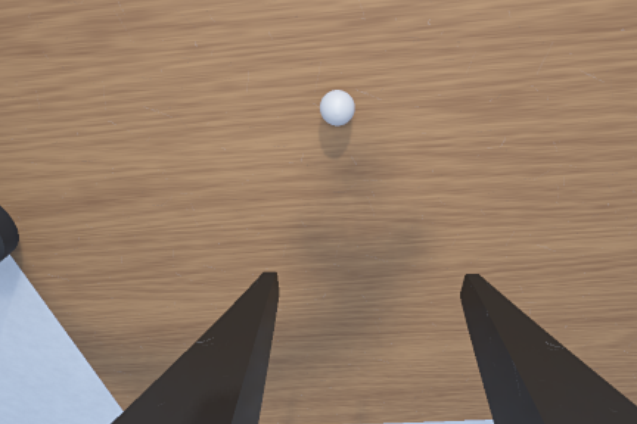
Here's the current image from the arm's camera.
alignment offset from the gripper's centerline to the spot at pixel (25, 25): left 0.24 meters; up 0.06 meters
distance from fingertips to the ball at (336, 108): 0.15 meters
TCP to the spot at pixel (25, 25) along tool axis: 0.18 meters
